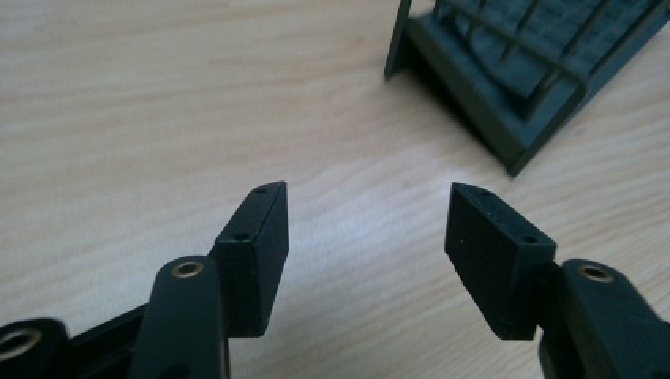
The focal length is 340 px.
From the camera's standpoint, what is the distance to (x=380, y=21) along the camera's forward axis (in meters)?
0.242

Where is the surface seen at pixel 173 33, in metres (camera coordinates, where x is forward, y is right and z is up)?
(0.212, -0.101, 0.097)

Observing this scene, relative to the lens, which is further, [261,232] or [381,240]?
[381,240]

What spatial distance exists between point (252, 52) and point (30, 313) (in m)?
0.166

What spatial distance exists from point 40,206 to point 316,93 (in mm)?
140

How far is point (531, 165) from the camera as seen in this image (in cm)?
18.5

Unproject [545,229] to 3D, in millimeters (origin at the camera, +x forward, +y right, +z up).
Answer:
(164, 101, -19)

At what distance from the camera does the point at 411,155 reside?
180mm

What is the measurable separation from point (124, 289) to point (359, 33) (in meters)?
0.201

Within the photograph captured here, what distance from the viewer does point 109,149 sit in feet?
0.531

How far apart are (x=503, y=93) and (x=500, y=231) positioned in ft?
0.417

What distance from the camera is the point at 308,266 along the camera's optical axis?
0.469ft

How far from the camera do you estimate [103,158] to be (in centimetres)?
15.9

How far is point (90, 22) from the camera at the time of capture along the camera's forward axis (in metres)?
0.210

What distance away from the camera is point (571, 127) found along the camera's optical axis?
20.5cm

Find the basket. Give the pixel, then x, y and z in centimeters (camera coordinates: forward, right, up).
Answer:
(506,87), at (17.6, 8.8, 5.3)

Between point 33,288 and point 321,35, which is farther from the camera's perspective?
point 321,35

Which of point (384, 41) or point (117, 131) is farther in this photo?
point (384, 41)
